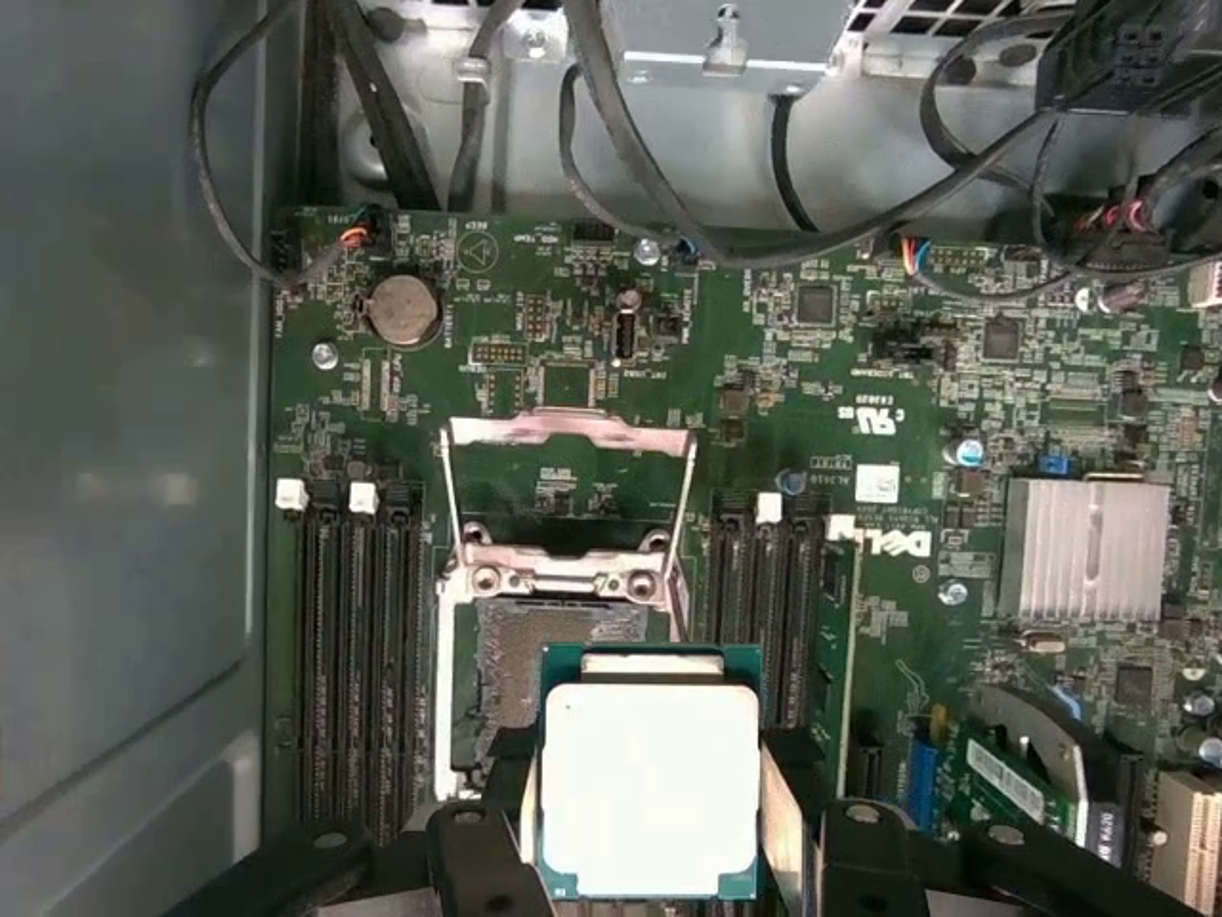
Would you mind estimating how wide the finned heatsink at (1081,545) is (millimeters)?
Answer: approx. 48mm
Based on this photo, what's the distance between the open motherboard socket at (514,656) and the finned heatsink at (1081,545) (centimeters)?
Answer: approx. 17.5cm
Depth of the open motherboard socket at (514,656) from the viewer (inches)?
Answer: approx. 9.1in
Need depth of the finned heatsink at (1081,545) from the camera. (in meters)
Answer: approx. 0.226m
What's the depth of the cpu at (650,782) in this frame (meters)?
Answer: approx. 0.143m
